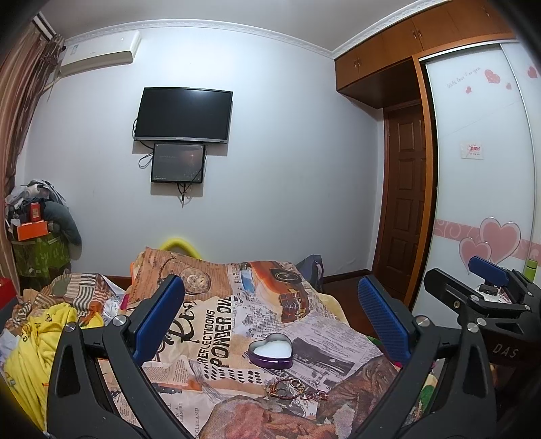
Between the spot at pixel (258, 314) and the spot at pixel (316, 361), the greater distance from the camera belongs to the spot at pixel (258, 314).
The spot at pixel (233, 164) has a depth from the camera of 1569 mm.
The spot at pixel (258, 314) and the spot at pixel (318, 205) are 1476 mm apart.
